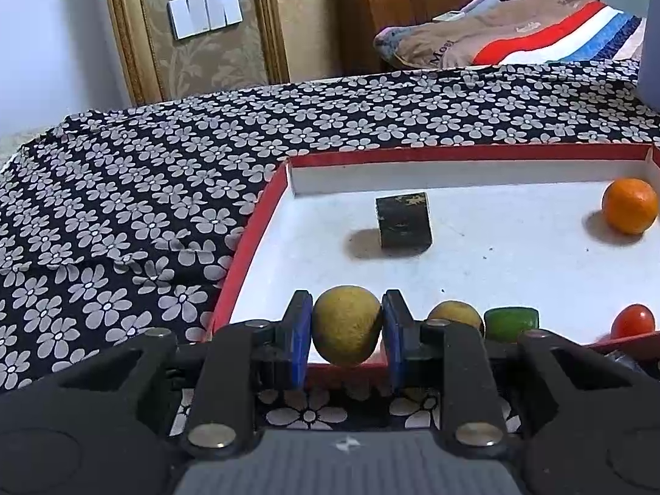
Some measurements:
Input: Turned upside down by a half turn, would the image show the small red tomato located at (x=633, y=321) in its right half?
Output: no
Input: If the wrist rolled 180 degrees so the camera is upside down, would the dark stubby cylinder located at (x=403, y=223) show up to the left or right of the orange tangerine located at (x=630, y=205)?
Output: right
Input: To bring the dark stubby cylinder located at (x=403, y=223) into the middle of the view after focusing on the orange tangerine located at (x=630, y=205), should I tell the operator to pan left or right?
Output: left
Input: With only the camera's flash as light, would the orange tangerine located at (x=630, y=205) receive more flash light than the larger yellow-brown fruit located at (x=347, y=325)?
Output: no
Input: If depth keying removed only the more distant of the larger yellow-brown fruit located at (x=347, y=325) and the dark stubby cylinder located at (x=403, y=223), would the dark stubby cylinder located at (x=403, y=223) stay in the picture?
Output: no
